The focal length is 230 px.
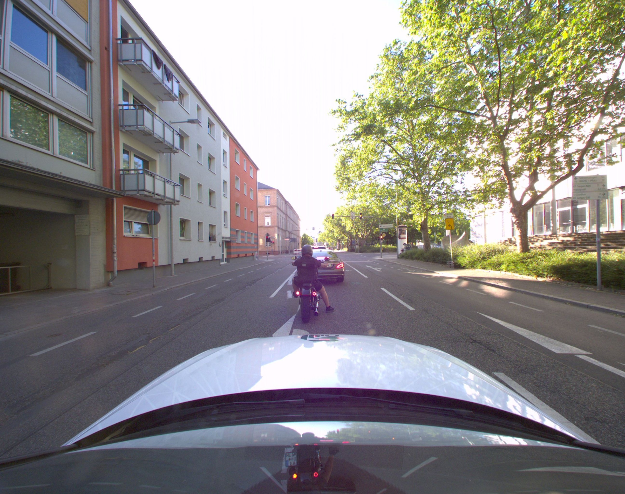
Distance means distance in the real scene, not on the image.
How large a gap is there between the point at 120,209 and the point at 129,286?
3.28m

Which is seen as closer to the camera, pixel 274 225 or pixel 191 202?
pixel 191 202

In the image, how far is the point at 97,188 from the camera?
26.9 ft

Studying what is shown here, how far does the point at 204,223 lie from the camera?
17.2m

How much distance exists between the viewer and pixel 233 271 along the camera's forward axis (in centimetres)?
1641

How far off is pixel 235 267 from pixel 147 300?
37.9 ft

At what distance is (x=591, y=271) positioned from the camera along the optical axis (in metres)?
7.73

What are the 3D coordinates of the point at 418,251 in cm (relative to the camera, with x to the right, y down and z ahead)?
(989, 59, 2281)

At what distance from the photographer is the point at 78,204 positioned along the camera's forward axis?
8.99 meters

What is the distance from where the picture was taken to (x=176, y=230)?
45.6 ft

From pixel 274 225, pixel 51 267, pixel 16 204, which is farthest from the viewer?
pixel 274 225

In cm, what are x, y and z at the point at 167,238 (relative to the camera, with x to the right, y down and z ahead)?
(-830, -37, 1303)

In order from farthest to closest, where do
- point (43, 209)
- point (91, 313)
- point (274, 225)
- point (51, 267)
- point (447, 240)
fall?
point (274, 225)
point (447, 240)
point (51, 267)
point (43, 209)
point (91, 313)

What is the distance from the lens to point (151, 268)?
12084 millimetres

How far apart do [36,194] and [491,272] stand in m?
18.7

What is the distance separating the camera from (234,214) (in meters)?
23.3

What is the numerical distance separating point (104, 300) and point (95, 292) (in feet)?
5.60

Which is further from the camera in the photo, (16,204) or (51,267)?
(51,267)

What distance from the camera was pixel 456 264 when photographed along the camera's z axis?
47.6 ft

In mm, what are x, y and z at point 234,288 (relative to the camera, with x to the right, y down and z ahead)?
(-3270, 1674, 9213)

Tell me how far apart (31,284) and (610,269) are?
66.3 feet

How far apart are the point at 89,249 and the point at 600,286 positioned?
57.9 ft

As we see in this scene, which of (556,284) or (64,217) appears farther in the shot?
(64,217)
